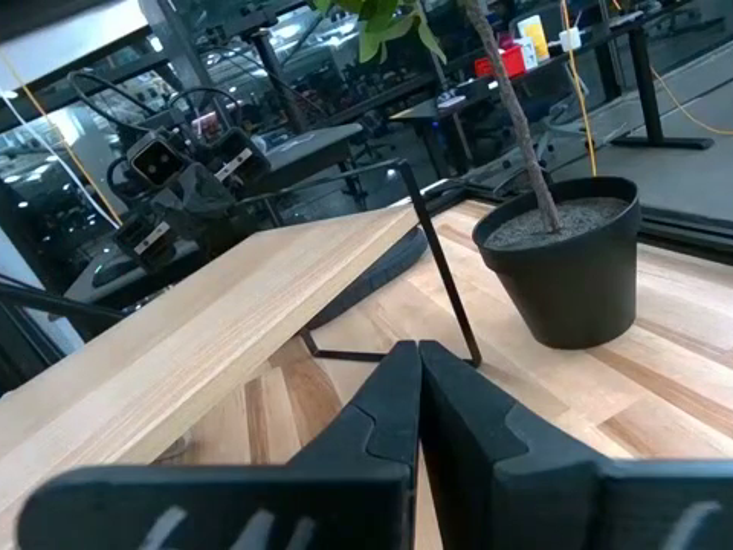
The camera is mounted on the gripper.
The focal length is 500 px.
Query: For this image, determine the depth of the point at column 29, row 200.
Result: Looks like 3.282 m.
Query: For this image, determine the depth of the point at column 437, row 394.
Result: Looks like 0.082 m.
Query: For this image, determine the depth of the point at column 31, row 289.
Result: Looks like 0.674 m.
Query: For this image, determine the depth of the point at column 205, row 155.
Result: Looks like 0.572 m.
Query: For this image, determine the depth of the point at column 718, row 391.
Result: Looks like 0.290 m.
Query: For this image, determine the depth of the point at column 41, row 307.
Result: Looks like 0.675 m.
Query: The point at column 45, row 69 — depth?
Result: About 3.057 m from the camera.
